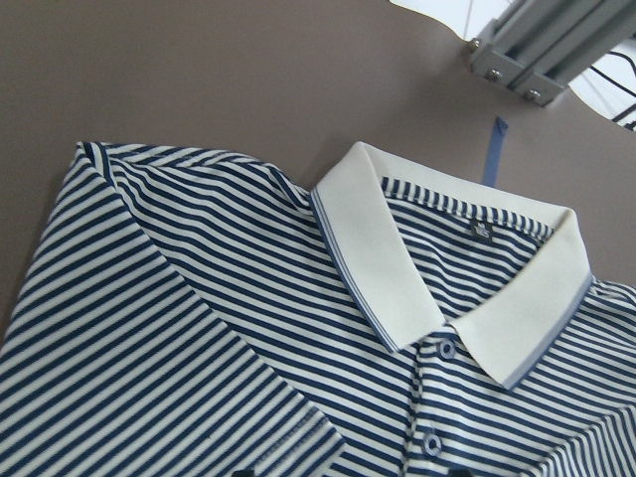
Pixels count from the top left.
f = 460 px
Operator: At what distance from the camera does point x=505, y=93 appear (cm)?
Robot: Somewhere near 33.3 cm.
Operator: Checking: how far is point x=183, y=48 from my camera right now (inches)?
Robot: I'd estimate 10.4 in.
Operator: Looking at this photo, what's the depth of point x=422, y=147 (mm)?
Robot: About 296 mm from the camera.
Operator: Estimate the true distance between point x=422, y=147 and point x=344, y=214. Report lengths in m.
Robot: My estimate is 0.087 m.
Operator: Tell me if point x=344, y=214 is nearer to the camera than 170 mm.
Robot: no
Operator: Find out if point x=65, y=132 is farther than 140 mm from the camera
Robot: yes
